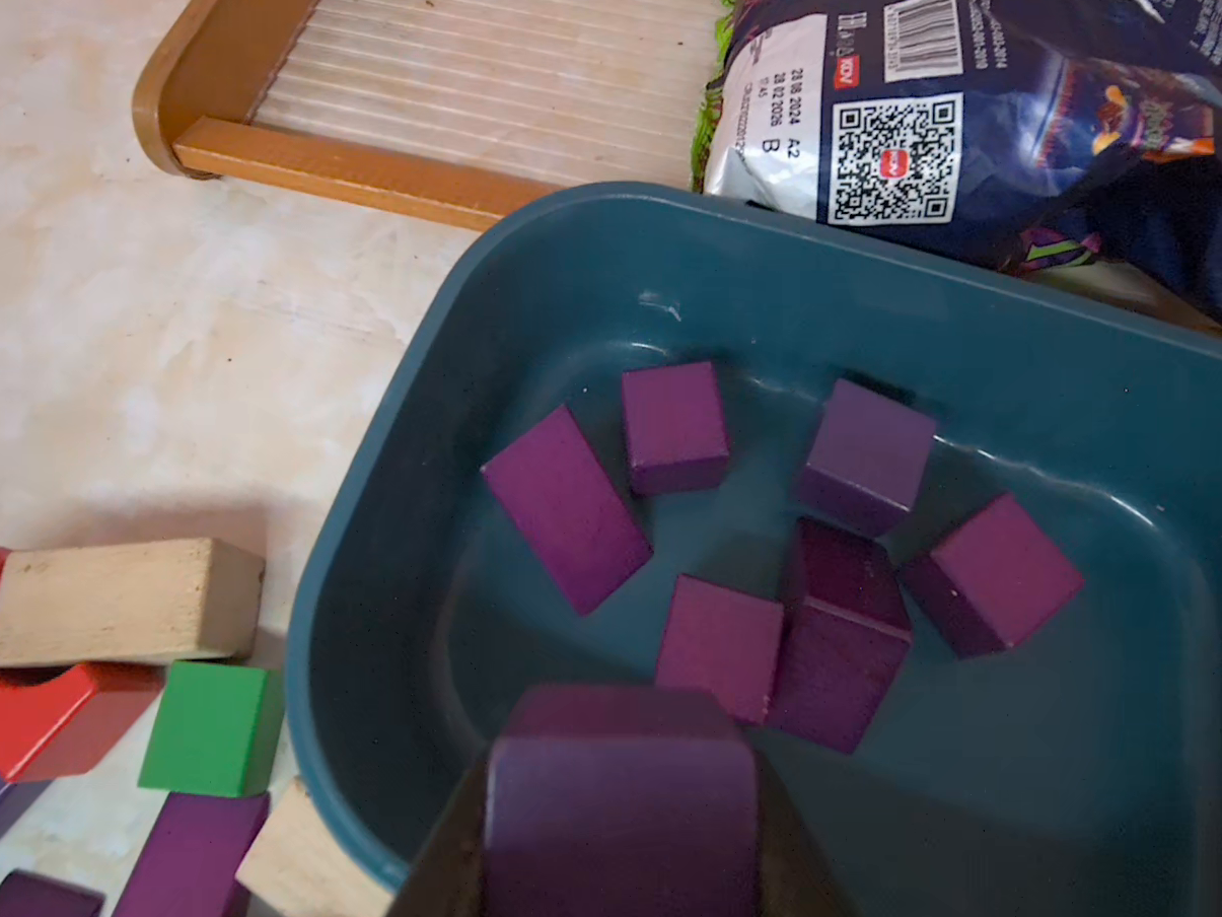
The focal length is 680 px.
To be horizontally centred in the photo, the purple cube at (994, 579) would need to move left.
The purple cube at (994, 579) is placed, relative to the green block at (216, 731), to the right in this shot.
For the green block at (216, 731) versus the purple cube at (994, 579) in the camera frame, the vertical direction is down.
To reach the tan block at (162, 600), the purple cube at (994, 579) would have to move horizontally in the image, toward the left.
